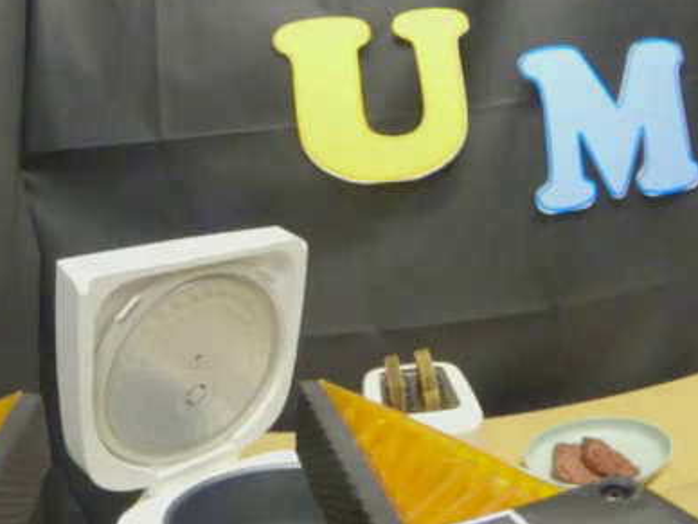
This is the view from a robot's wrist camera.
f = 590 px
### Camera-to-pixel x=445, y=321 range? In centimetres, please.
about 101.6 centimetres

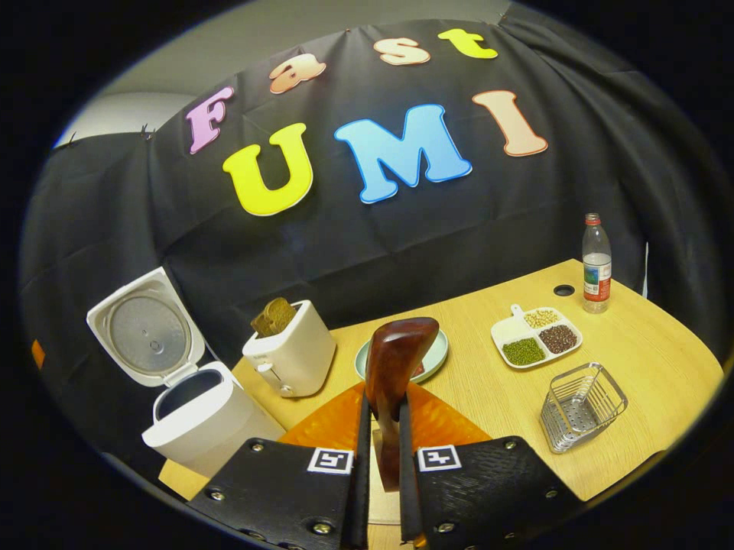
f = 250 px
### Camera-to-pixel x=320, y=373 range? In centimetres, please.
about 50.4 centimetres

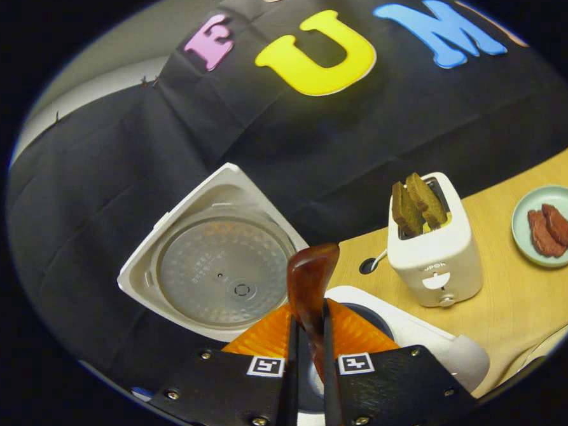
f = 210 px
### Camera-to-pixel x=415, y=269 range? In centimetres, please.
about 21.2 centimetres

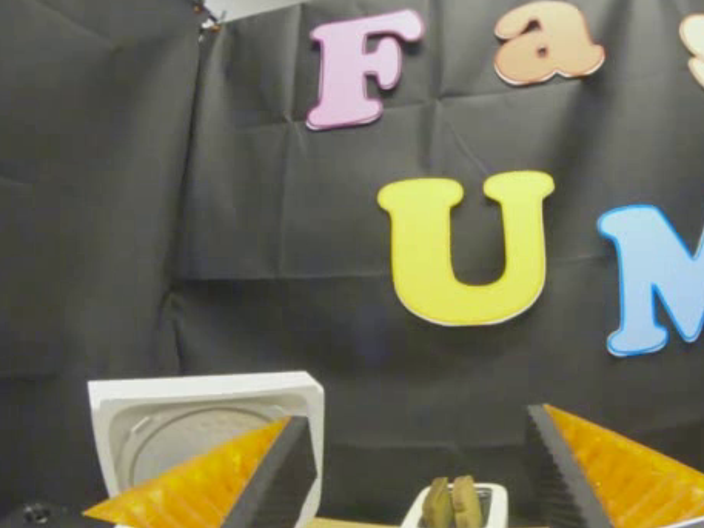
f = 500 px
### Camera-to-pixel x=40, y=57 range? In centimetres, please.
about 78.1 centimetres

